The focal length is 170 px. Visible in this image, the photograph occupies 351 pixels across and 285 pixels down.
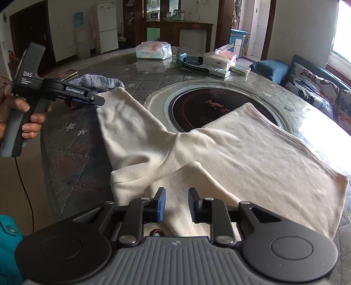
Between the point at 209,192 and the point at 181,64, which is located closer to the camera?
the point at 209,192

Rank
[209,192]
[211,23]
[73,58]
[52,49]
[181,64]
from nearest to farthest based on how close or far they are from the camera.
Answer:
[209,192]
[181,64]
[211,23]
[52,49]
[73,58]

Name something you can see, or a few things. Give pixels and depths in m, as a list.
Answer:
- dark round cooktop (198, 104): 0.349 m
- tissue pack (153, 49): 0.567 m
- bench (153, 71): 0.493 m
- cream garment (242, 149): 0.242 m

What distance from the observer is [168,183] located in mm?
165

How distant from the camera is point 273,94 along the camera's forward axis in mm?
423

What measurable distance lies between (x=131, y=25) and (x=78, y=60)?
1673 millimetres

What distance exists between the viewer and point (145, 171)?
0.630ft

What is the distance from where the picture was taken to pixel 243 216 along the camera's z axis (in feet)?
0.24

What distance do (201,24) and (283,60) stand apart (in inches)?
51.78

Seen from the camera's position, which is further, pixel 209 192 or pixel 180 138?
pixel 180 138

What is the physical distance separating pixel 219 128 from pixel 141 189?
0.544 ft

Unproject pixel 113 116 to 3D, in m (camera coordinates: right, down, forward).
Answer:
(-0.115, -0.049, 0.289)

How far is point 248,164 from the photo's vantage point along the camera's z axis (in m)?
0.22

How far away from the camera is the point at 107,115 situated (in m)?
0.29

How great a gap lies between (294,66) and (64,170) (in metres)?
2.08

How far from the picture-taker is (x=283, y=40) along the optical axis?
1.43 meters

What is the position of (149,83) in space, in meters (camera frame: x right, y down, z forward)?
(-0.071, -0.160, 0.422)

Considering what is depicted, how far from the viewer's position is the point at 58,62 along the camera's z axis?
3169 millimetres
